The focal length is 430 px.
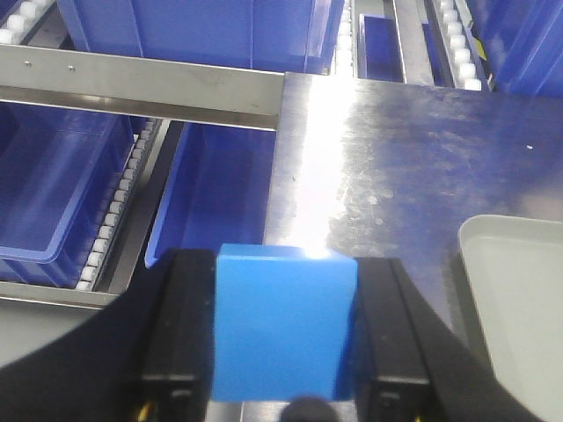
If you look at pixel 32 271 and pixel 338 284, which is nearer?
pixel 338 284

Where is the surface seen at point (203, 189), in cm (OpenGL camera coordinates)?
(-17.4, 0.5, -112.2)

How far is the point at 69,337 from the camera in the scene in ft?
0.251

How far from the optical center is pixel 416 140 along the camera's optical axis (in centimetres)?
44.3

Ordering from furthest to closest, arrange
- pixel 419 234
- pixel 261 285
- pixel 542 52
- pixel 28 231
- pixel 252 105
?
pixel 28 231 > pixel 252 105 > pixel 542 52 > pixel 419 234 > pixel 261 285

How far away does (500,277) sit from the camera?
0.324 meters

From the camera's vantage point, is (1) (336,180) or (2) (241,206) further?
(2) (241,206)

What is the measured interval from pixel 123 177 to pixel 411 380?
3.834 feet

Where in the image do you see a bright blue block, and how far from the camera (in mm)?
[284, 316], 99 mm

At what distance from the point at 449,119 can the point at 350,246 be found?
223mm

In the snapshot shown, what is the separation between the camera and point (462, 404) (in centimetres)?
6.5

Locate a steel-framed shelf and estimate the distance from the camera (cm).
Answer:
(141, 84), 57.6 cm

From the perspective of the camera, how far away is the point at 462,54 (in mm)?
631

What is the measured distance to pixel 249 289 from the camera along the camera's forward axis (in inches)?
3.82

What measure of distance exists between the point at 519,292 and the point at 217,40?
1.314 ft

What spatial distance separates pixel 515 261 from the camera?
1.099 ft

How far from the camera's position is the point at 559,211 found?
0.385 meters

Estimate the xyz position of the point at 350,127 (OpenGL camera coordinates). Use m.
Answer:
(0.083, 0.067, -0.452)

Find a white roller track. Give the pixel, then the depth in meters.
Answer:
(110, 221), 1.065 meters

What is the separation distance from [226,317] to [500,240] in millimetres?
316
